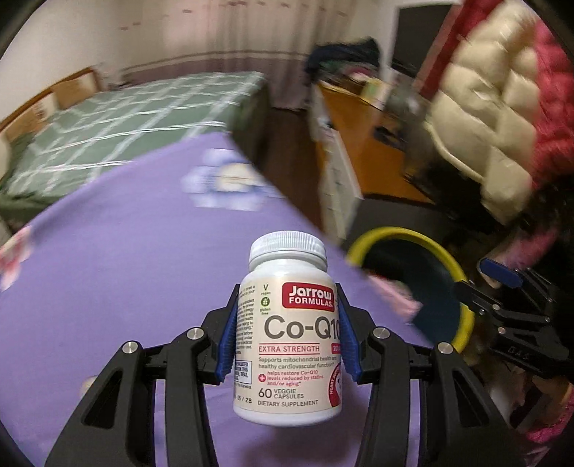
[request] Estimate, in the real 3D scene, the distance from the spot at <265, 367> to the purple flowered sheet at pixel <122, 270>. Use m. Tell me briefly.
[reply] 0.22 m
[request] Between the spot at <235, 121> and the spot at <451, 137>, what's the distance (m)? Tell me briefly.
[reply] About 0.86 m apart.
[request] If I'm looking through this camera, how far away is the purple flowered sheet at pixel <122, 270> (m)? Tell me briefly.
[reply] Approximately 0.20 m.
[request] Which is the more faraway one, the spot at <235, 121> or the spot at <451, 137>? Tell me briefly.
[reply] That would be the spot at <235, 121>.
